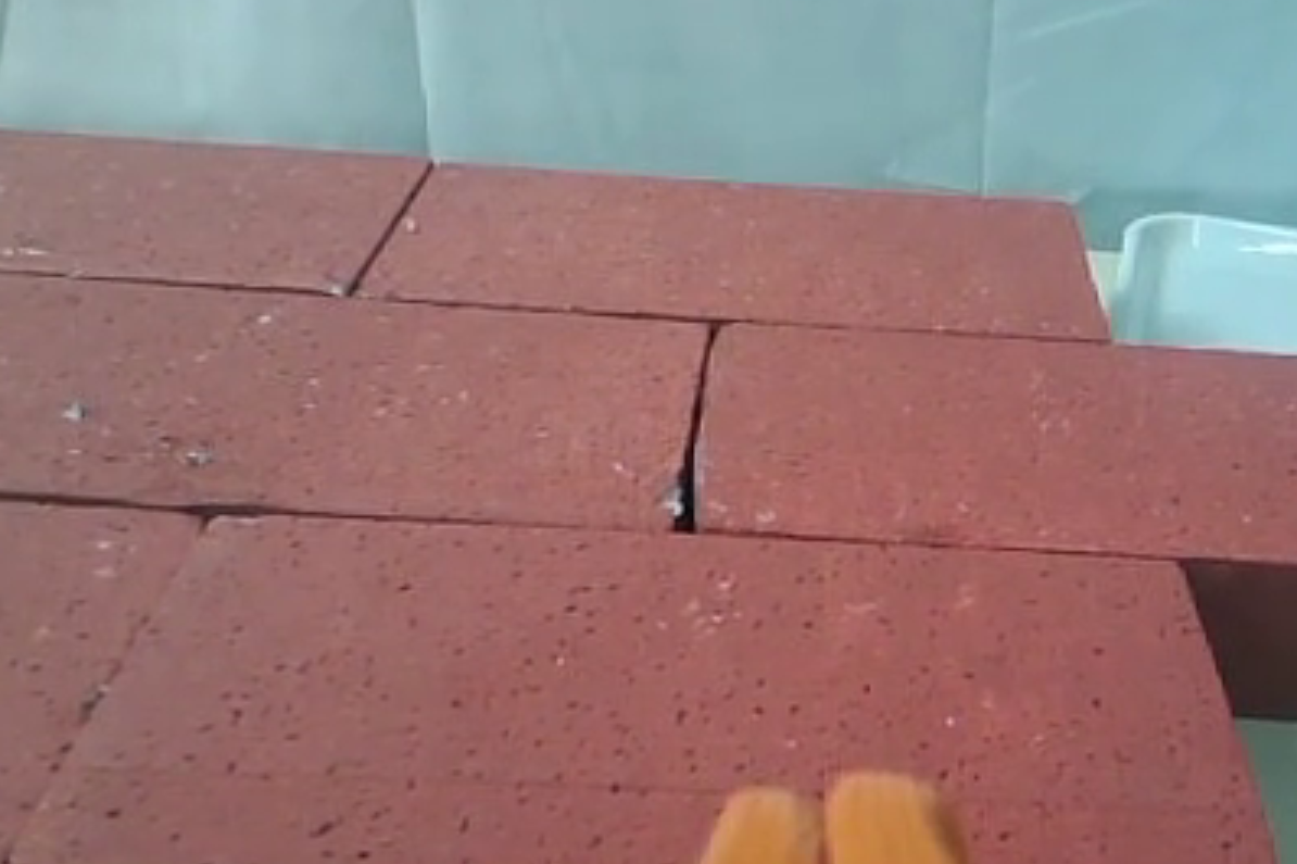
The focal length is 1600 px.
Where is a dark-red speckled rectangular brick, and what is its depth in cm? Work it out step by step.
Location: (392, 702)
Opposite edges: (113, 688), (1239, 741)
Size in the image = sqrt((1239 - 113)^2 + (741 - 688)^2) = 1127 px
Real size: about 23.5 cm
Depth = focal length * real size / size in the image = 1600 * 23.5 / 1127 = 33.4 cm
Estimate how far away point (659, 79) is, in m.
0.715
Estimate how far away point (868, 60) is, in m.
0.703
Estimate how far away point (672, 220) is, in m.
0.570
